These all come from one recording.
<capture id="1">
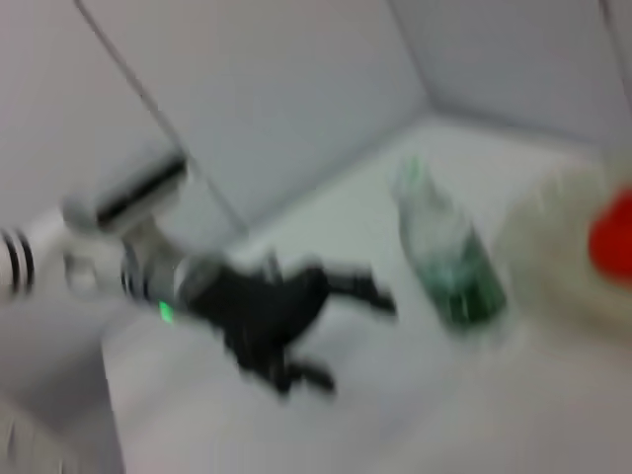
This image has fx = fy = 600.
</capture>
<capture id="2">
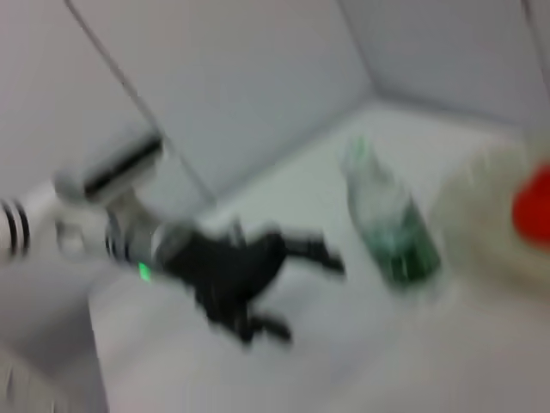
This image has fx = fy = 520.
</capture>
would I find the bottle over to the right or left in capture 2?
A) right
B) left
A
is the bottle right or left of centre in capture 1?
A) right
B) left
A
